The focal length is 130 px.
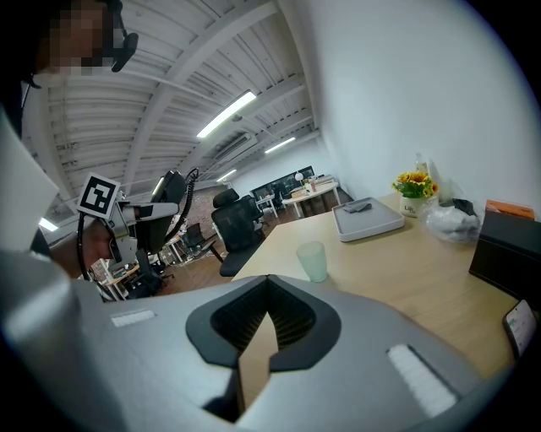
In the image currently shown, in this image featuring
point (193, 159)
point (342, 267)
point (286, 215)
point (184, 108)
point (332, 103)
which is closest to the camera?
point (342, 267)

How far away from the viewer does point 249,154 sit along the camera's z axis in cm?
487.2

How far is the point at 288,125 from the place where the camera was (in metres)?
3.527

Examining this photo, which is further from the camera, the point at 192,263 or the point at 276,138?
the point at 276,138

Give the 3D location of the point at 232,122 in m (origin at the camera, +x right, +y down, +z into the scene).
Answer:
(-0.802, -2.059, 2.429)

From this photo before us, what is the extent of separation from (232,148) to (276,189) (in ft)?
6.941

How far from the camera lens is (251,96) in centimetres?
140.5

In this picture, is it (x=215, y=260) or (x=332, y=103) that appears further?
(x=215, y=260)

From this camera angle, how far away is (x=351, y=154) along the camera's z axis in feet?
5.706

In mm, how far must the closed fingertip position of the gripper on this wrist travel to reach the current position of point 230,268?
1229

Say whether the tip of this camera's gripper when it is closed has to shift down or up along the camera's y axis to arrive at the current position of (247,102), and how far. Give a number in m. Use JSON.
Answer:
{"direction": "up", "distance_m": 1.708}

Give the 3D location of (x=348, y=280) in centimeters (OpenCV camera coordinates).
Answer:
(20.5, 17.0, 27.5)

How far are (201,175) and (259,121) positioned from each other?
117.21 inches

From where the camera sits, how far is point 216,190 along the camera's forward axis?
5.108 metres

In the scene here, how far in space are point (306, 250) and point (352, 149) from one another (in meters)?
2.000

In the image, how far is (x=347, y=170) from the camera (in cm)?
241.1

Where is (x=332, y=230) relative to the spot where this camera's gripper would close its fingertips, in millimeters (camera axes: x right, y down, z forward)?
(309, 23, 458)

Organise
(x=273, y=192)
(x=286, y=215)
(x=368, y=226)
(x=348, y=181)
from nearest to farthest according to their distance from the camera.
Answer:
1. (x=368, y=226)
2. (x=348, y=181)
3. (x=286, y=215)
4. (x=273, y=192)

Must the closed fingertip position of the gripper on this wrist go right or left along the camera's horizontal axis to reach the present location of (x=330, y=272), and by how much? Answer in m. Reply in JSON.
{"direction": "right", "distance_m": 0.188}

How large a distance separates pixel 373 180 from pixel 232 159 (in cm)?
469.5

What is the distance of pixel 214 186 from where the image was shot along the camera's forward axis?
509.6cm

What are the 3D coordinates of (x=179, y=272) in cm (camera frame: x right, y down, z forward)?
(-254.2, 164.2, 301.9)

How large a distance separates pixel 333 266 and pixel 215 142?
3452 millimetres

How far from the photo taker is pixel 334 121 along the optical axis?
1791 millimetres

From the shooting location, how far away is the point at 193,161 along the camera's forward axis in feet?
10.519

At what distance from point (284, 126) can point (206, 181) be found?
140.78 inches
